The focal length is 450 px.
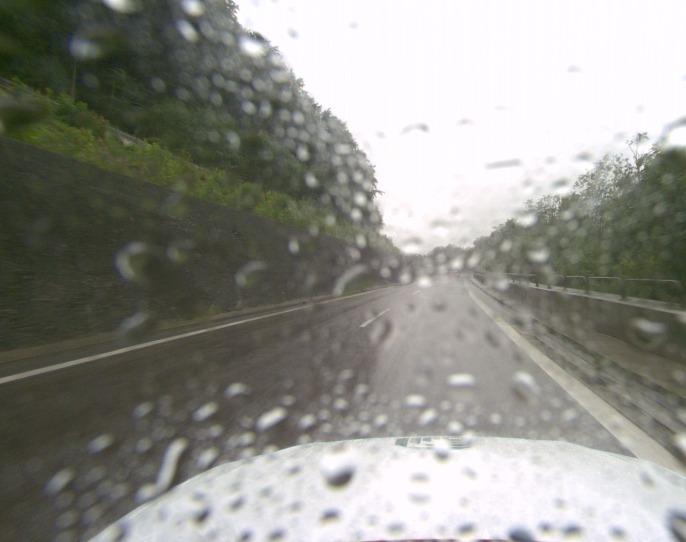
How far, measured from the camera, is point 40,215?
11.3 metres

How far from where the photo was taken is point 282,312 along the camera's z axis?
18664mm

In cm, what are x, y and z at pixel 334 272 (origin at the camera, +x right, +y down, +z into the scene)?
(-29, 9, 3389)

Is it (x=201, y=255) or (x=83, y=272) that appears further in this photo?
(x=201, y=255)

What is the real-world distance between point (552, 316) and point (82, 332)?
11.6 metres

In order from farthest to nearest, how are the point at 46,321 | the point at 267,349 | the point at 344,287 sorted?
the point at 344,287 > the point at 46,321 > the point at 267,349

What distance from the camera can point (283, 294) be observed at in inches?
889

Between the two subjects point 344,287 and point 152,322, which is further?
point 344,287

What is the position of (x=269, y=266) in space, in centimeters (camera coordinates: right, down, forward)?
(-329, -22, 2285)

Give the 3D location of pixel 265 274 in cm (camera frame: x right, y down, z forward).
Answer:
(-335, 14, 2193)

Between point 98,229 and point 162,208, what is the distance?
333cm

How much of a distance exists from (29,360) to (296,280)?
17.4m

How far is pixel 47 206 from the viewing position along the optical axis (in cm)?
1156

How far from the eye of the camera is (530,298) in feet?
52.0

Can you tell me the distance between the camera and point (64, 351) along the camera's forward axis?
31.4ft

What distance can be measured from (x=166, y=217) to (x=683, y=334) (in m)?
14.9

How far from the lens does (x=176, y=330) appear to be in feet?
42.3

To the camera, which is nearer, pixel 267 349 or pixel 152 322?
pixel 267 349

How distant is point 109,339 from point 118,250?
3068 millimetres

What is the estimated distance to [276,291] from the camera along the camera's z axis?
879 inches

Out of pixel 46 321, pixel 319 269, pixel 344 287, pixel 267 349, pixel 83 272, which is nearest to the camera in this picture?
pixel 267 349

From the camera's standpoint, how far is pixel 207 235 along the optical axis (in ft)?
60.1

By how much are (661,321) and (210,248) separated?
15.6 m
